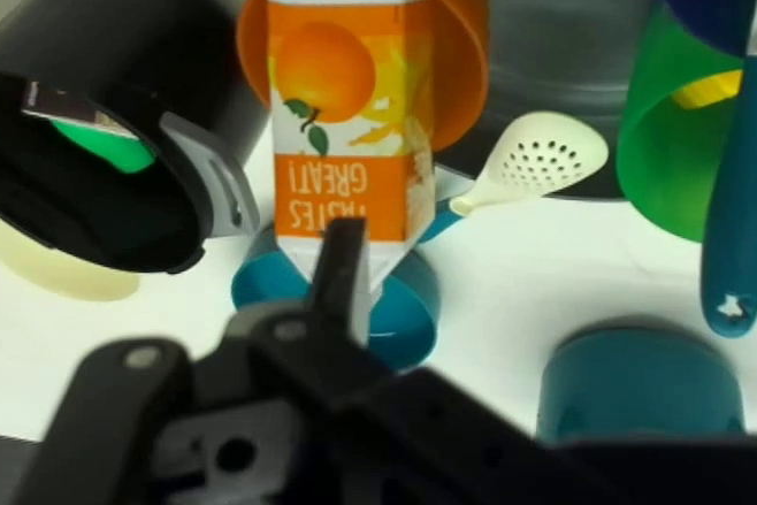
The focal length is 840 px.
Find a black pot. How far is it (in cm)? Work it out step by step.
Pixel: (116, 37)
Opposite edges: (18, 7), (211, 236)
Apparent span = √((211 − 18)² + (236 − 7)²) = 299 px
Physical span ≈ 11.0 cm
Depth = focal length × physical span ÷ apparent span = 840 × 11.0 ÷ 299 = 30.9 cm
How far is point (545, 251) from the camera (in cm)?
43.0
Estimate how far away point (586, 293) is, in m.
0.447
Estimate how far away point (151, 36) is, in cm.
31.2
